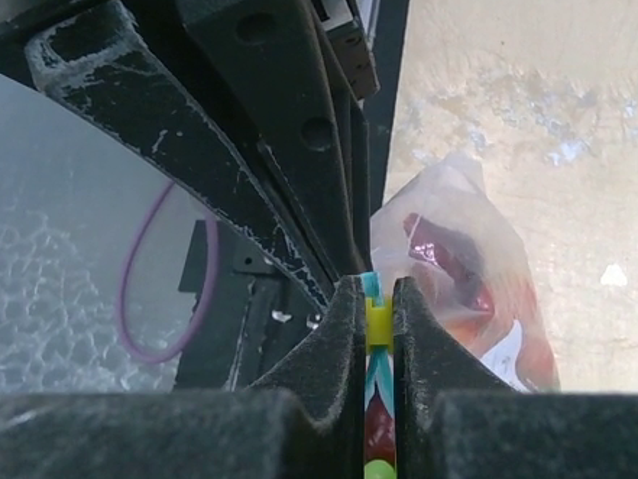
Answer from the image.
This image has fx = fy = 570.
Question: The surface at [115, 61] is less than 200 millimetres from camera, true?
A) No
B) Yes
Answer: B

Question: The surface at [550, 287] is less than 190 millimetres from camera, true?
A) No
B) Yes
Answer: A

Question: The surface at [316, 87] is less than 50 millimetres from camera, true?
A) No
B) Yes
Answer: A

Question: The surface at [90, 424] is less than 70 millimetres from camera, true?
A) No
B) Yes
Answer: B

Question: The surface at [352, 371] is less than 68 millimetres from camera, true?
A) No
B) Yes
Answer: A

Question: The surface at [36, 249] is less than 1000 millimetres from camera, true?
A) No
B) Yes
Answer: B

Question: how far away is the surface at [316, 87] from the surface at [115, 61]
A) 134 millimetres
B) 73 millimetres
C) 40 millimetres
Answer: C

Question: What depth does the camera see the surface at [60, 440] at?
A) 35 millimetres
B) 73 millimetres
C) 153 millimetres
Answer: A

